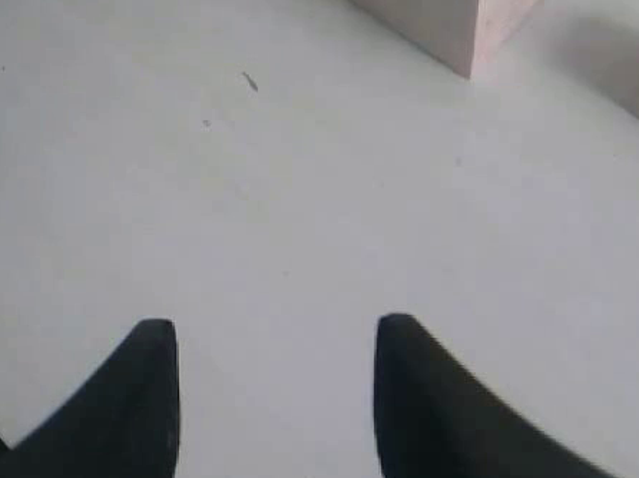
Input: How far away does the spot at [333, 368] sit from the point where this was shot in mm?
Output: 330
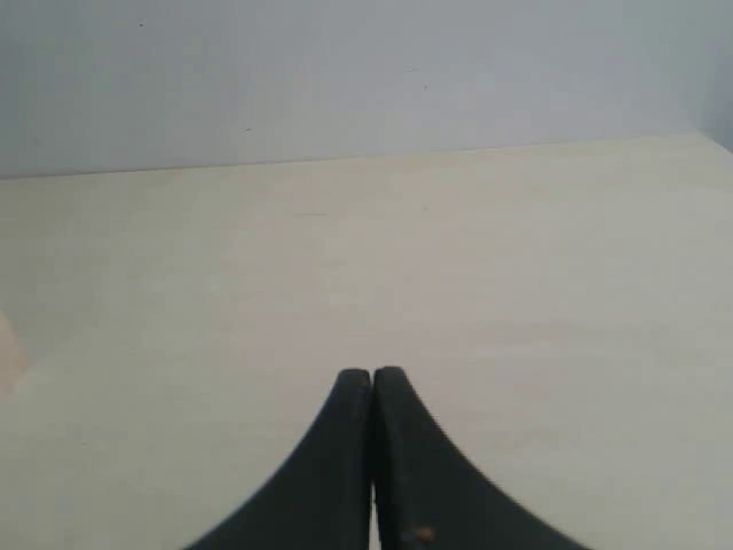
Input: How far away does the spot at [338, 283] sit from the point where this was shot in mm?
Output: 464
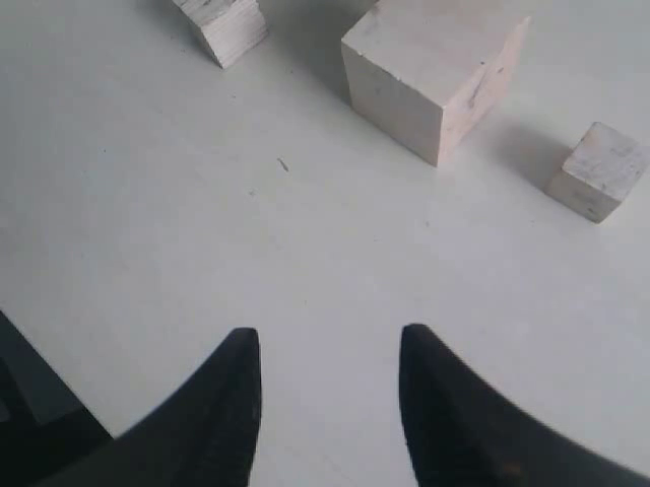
Input: How far away does the spot at [238, 288] sit from the point where this was shot in mm?
Output: 353
